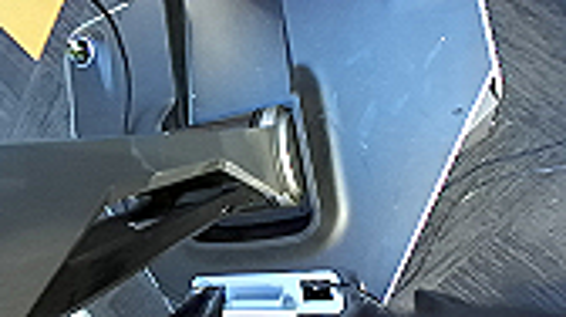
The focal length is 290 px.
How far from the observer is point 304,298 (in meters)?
0.417

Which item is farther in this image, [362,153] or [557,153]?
[557,153]

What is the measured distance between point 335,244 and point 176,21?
44.0 centimetres

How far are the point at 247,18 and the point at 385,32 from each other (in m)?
0.218

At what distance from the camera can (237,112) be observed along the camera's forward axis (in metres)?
0.467

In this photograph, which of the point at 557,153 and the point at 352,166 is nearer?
the point at 352,166

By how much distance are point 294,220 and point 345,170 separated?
102mm

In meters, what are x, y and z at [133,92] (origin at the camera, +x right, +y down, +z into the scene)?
(-0.241, -0.116, 0.498)

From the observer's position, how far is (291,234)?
414mm

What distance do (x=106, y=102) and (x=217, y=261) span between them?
339mm

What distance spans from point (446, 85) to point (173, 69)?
0.397 m

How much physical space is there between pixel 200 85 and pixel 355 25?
26.0 cm

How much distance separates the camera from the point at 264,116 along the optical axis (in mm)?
351

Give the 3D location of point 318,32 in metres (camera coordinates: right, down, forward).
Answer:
(0.059, -0.176, 0.400)

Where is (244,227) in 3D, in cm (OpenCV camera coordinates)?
(-4.7, 10.1, 45.0)

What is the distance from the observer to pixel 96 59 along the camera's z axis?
52.2 centimetres

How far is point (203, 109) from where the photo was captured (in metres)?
0.489

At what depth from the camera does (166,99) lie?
18.87 inches

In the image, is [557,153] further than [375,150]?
Yes

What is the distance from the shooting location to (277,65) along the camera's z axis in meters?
0.447

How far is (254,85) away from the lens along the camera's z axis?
0.459m
